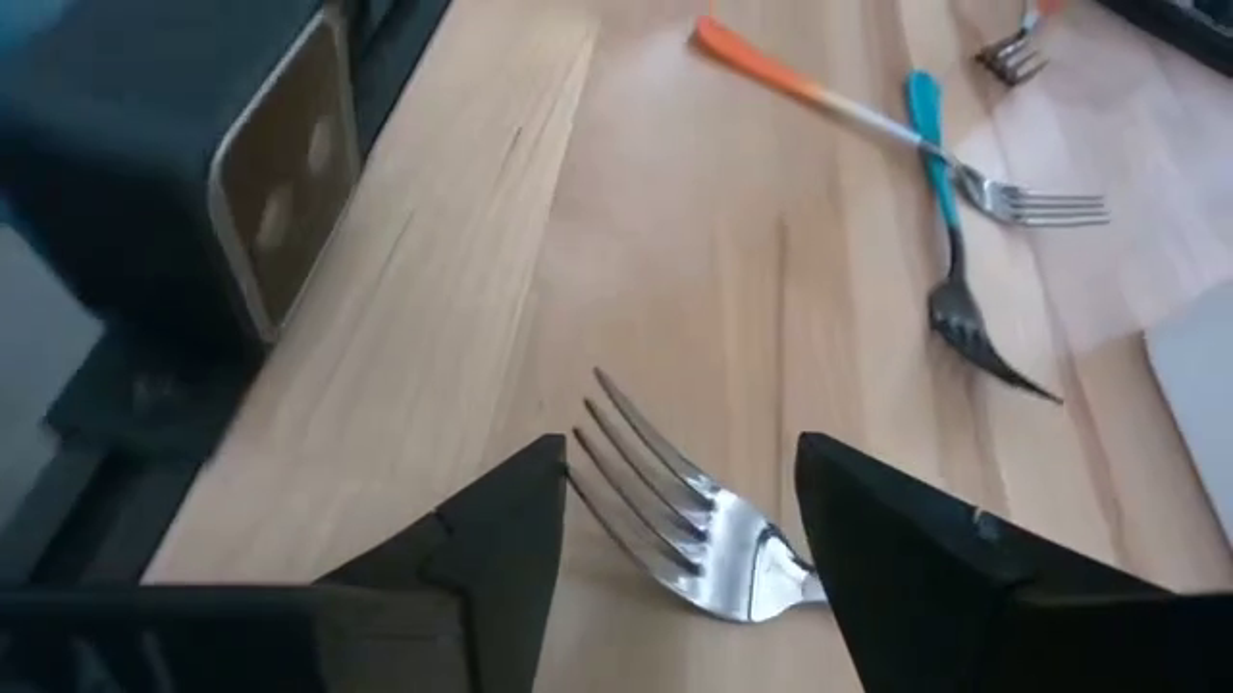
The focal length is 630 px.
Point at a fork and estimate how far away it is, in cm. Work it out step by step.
Position in the image: (690, 530)
Edges: (576, 428), (781, 611)
Apparent span = √((781 − 576)² + (611 − 428)²) = 275 px
Real span ≈ 5.6 cm
Distance = focal length × real span ÷ apparent span = 630 × 5.6 ÷ 275 = 12.8 cm
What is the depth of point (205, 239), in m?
0.083
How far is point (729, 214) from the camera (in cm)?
18.4
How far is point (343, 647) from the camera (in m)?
0.038
